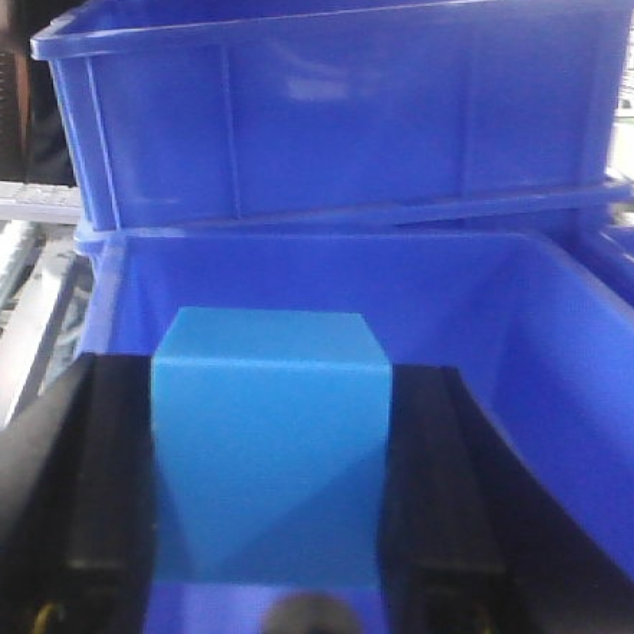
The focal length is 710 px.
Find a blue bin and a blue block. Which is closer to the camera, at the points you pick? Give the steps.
Blue bin: pixel (439, 94), depth ≈ 55.8 cm
Blue block: pixel (272, 397), depth ≈ 10.6 cm
Comparison: 10.6 < 55.8
Closer to the camera: blue block
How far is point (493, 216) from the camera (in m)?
0.593
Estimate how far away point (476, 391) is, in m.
0.627
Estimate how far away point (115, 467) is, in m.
0.094
